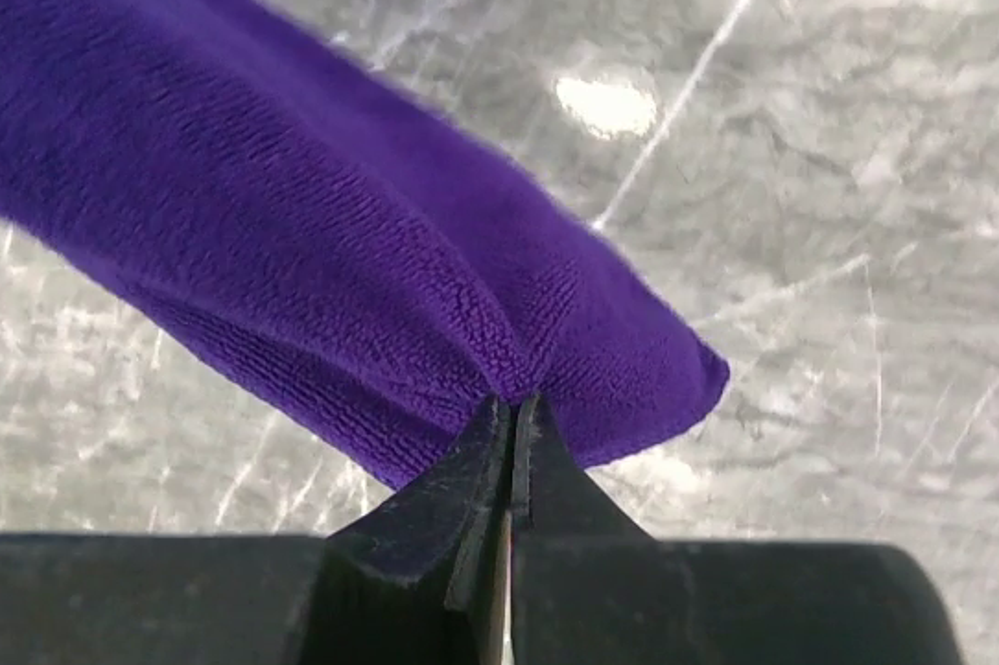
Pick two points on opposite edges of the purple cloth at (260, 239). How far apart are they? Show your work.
Physical size ≈ 8.7 cm
Endpoints: (186, 347), (373, 77)
Apparent size = sqrt((373 - 186)^2 + (347 - 77)^2) = 328 px
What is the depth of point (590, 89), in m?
0.27
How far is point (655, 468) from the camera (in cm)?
27.9
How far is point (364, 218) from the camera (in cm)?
16.2
